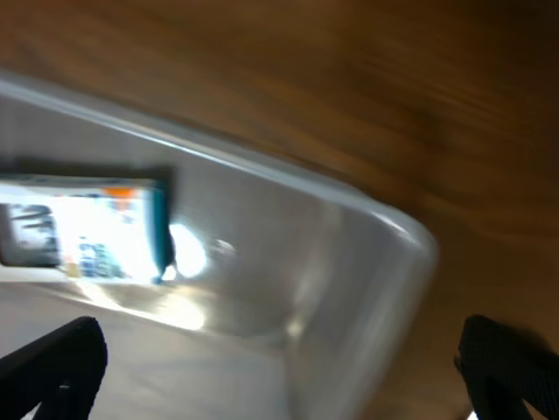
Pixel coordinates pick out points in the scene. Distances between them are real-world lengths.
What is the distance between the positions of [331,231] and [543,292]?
192 millimetres

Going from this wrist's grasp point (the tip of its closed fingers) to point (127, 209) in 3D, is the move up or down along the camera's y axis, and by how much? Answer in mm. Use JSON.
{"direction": "up", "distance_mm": 35}

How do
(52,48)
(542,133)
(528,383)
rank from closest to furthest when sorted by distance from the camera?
(528,383) → (52,48) → (542,133)

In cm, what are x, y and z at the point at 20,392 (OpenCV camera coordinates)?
(-4.6, 3.2, 6.6)

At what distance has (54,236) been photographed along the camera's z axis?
257 millimetres

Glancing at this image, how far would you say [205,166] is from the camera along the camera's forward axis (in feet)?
0.89

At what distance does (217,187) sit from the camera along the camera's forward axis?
278 millimetres

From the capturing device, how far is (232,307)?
12.24 inches

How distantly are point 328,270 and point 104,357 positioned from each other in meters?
0.22

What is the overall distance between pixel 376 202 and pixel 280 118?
3.79 inches

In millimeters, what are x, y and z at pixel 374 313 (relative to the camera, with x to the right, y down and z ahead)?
(80, 87, 319)

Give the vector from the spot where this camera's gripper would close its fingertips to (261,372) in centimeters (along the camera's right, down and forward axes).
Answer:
(-1.5, 10.9, 23.8)

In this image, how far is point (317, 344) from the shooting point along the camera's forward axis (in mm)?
326

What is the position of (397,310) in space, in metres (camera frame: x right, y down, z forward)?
(0.099, 0.085, 0.319)

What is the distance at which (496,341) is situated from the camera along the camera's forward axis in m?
0.08

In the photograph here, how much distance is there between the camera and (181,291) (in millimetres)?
304

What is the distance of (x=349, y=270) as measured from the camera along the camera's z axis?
305 millimetres

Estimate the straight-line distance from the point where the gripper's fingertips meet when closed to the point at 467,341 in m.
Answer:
0.05

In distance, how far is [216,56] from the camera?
25.0 centimetres

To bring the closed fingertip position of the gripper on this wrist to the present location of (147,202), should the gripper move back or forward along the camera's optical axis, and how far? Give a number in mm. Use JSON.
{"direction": "forward", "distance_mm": 155}

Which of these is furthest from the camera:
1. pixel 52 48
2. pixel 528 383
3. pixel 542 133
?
pixel 542 133

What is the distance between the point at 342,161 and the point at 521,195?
142mm

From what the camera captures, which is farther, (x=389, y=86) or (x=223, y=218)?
(x=223, y=218)

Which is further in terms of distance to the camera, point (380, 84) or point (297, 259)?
point (297, 259)

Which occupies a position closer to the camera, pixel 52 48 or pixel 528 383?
pixel 528 383

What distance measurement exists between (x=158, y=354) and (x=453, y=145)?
0.29 m

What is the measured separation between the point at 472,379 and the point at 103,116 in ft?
0.85
